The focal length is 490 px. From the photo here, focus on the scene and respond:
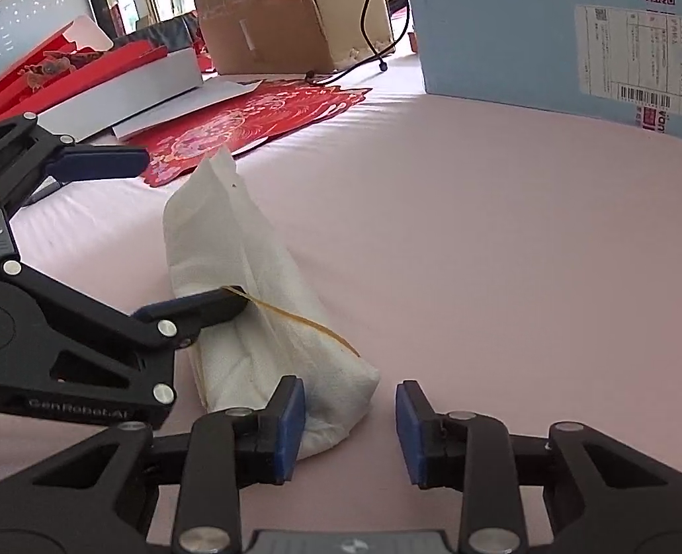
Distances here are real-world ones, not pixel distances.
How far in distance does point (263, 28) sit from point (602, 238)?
0.711 m

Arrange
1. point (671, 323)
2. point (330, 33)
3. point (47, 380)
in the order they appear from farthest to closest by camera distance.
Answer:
point (330, 33)
point (671, 323)
point (47, 380)

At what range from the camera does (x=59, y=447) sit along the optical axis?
19.2 centimetres

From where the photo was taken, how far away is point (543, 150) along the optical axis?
0.326 meters

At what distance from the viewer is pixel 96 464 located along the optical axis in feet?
0.258

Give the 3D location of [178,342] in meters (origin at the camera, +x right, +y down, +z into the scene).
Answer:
(-0.064, 0.025, 0.186)

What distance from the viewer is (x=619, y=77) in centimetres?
32.1

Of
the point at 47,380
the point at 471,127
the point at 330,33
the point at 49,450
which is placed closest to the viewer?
the point at 47,380

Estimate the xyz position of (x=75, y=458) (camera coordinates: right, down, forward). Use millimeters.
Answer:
(-47, 32, 75)

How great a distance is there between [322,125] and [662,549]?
468mm

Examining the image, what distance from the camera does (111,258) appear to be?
341 mm

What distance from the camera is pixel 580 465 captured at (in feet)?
0.240

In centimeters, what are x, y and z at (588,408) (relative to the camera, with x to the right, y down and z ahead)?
(8.6, 4.6, 15.3)

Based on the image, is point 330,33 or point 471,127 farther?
point 330,33

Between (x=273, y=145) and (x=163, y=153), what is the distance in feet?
0.508

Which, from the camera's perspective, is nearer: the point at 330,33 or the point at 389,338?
the point at 389,338

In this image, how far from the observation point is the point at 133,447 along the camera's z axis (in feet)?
0.267

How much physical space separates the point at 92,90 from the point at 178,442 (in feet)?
2.647

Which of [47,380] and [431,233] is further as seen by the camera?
[431,233]

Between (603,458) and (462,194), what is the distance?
0.238m

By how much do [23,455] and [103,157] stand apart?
6.24 inches

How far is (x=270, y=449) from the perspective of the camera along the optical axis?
0.314 ft

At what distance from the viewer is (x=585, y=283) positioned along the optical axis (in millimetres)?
205
